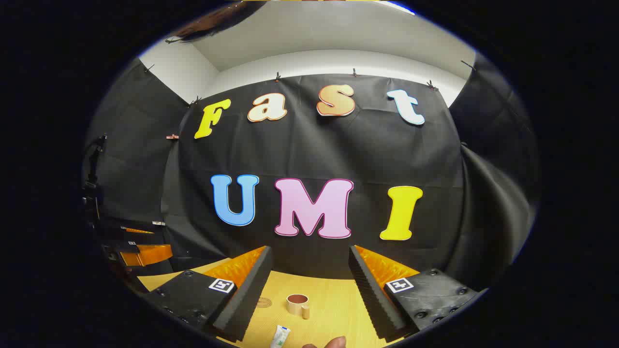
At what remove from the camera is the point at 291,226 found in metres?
0.70

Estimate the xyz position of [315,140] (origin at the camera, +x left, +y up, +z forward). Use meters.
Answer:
(-0.029, 0.207, 0.725)

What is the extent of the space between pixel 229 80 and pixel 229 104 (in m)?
0.60

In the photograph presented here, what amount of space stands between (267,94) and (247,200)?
0.72m

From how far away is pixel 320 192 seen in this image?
0.70m

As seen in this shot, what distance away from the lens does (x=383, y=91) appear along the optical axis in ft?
2.28

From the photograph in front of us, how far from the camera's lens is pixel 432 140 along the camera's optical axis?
0.61 m

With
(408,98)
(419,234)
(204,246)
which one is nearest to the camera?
(419,234)

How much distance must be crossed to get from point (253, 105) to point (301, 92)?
0.981 feet

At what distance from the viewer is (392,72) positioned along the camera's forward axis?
747 mm

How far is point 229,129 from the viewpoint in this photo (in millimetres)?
804

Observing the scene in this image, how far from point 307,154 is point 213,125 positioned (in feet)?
2.27

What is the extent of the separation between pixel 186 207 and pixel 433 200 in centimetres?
150.2

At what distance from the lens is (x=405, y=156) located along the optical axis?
63.7cm

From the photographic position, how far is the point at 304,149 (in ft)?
2.37

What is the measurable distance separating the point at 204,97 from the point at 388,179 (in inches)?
65.02

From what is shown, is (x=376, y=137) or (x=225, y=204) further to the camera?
(x=225, y=204)

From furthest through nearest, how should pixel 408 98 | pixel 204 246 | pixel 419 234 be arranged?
pixel 204 246 → pixel 408 98 → pixel 419 234

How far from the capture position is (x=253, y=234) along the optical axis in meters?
0.75

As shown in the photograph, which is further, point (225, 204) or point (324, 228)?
point (225, 204)

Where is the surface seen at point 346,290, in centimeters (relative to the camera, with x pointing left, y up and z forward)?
(-18.1, -62.3, 55.7)

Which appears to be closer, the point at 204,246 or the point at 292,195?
the point at 292,195

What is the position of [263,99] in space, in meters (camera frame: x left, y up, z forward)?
(0.280, 0.542, 0.797)
